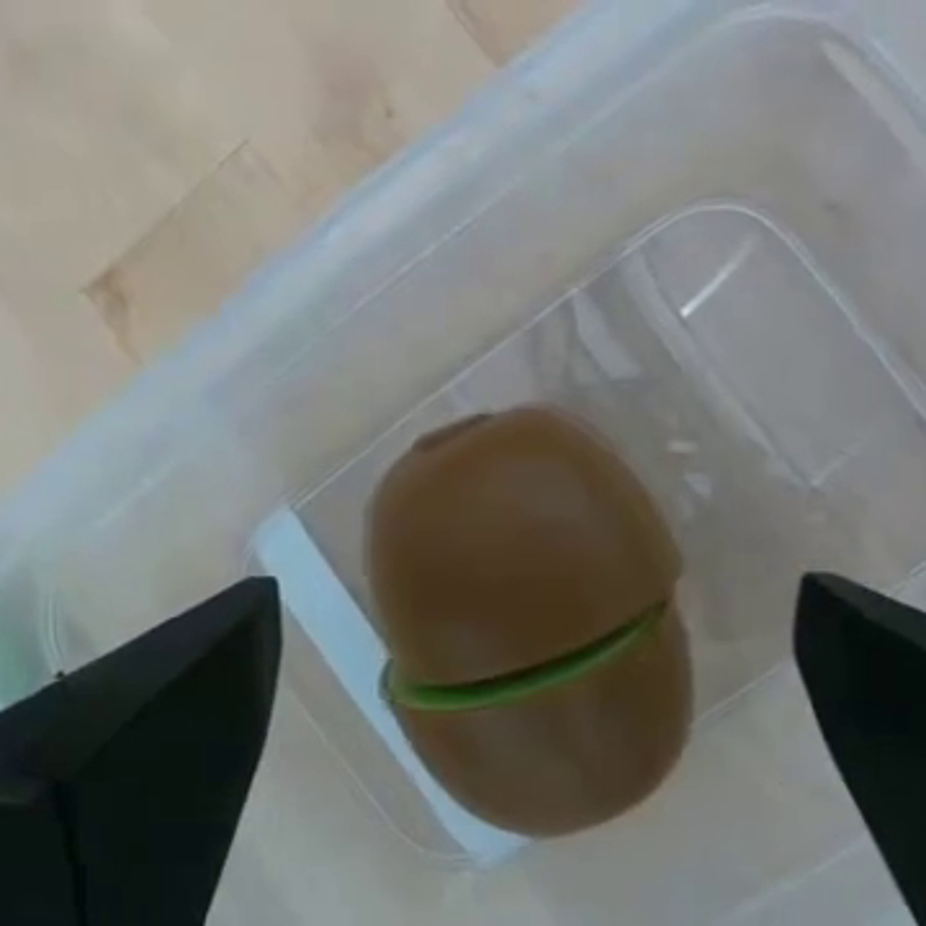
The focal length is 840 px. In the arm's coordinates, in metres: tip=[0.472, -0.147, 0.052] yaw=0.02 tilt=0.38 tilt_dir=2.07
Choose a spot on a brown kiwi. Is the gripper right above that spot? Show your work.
Brown kiwi: at (528, 618)
Where the gripper would land: (540, 606)
Error right in the picture ~ -0.002 m
Error up in the picture ~ -0.002 m
Picture right, in the arm's axes = (cos(yaw), sin(yaw)) = (cos(0.02), sin(0.02)) = (1.000, 0.020)
Picture up, in the arm's axes = (-sin(yaw), cos(yaw)) = (-0.020, 1.000)
Move = error right * picture right + error up * picture up = -0.002 * (1.000, 0.020) + (-0.002) * (-0.020, 1.000) = (-0.002, -0.002) m
Goal = tip + move = (0.472, -0.147) + (-0.002, -0.002) = (0.470, -0.149) m
Distance to move = sqrt((-0.002)**2 + (-0.002)**2) = 0.003 m
Lined up (within 0.02 m)? 0.003 < 0.02, so yes
